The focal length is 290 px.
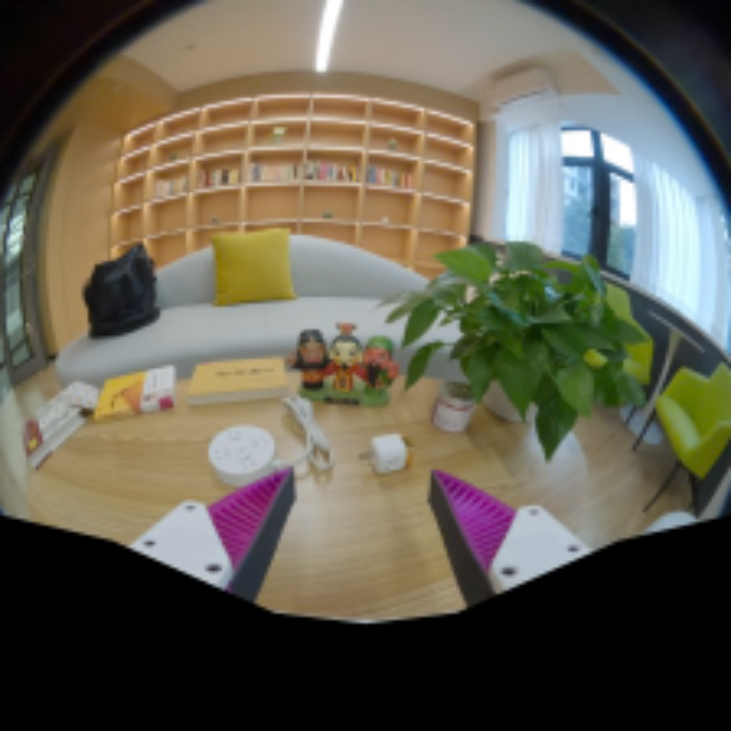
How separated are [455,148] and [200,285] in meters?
2.879

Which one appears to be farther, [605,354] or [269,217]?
[269,217]

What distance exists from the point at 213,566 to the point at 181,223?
3.183m

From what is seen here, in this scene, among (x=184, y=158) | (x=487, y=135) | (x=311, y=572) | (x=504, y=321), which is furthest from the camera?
(x=487, y=135)

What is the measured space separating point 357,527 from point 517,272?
0.424 m

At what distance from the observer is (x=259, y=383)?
0.517m

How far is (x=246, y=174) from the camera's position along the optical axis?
1.997 m

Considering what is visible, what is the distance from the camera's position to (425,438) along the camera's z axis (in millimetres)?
454

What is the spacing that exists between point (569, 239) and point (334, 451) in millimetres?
2956

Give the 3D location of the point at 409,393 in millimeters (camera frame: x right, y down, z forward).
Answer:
(89, 59, 580)

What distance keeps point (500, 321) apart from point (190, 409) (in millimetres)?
539

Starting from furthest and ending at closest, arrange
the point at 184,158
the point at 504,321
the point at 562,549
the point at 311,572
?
the point at 184,158 > the point at 504,321 > the point at 311,572 > the point at 562,549

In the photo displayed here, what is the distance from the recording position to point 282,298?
1287 mm

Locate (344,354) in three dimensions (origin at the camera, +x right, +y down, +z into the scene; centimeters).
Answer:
(-3.8, -1.8, 50.1)

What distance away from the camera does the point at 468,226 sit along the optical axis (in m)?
2.630

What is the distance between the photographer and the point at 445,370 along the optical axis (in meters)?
0.951

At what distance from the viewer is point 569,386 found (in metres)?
0.258

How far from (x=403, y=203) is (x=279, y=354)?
2401 millimetres

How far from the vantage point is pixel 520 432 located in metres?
0.476

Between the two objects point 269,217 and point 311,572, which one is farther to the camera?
point 269,217

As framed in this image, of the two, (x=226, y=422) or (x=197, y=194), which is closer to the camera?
(x=226, y=422)

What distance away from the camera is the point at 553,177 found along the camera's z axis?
5.724ft

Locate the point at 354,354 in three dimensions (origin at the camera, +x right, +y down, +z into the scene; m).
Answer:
(-0.021, -0.018, 0.506)
